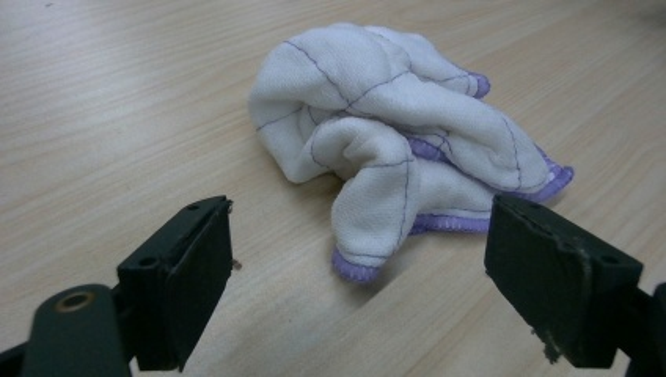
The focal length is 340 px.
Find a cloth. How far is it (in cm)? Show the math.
Position in the image: (368, 112)
Endpoints: (340, 23), (460, 230)
Apparent size = sqrt((460 - 340)^2 + (230 - 23)^2) = 239 px
Real size ≈ 10.2 cm
Depth = focal length * real size / apparent size = 340 * 10.2 / 239 = 14.5 cm
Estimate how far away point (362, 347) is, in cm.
12.0
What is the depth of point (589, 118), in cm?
21.8
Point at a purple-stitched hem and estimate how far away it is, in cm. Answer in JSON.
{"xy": [358, 274], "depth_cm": 12.8}
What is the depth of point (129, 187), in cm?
14.9
